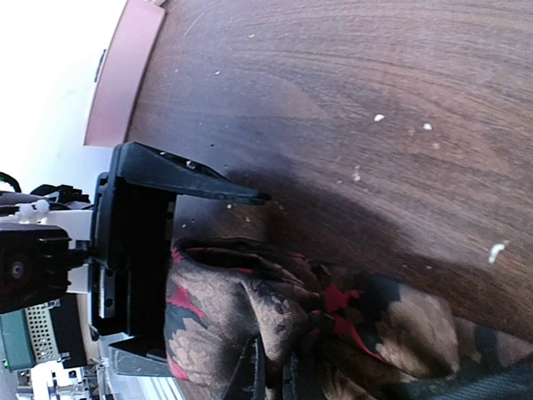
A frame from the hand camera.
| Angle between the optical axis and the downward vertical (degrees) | 50° |
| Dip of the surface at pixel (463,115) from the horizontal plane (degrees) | 0° |
